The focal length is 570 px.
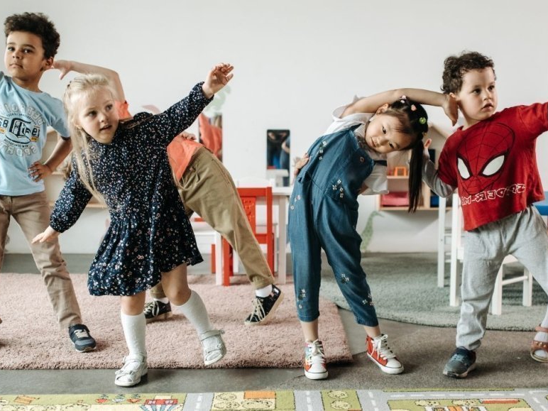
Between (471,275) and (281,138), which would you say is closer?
(471,275)

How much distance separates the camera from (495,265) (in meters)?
1.82

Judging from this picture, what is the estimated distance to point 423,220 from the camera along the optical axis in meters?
4.33

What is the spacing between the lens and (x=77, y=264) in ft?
12.6

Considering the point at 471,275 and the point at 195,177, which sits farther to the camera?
the point at 195,177

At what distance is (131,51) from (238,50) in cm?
77

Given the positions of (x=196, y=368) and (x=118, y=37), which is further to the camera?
(x=118, y=37)

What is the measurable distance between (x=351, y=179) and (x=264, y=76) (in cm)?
268

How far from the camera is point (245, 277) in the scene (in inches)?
132

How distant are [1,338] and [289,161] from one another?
2512 mm

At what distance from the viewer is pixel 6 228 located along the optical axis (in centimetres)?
210

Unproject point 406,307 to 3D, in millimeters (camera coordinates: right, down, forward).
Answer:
(620, 475, 2668)

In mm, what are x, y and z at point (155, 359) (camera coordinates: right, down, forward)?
(-399, 518, 1934)

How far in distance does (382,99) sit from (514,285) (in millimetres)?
1927

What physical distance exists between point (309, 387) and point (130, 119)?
962 millimetres

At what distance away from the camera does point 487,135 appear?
68.3 inches

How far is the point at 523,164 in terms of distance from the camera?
173 cm

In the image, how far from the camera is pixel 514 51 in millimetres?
4128

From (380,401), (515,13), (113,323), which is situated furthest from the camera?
(515,13)

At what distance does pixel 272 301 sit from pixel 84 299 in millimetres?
1008

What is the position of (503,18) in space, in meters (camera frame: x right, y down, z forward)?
(1.67, -1.36, 4.11)

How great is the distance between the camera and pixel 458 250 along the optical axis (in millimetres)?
2685

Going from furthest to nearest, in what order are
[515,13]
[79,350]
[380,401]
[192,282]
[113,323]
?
[515,13]
[192,282]
[113,323]
[79,350]
[380,401]
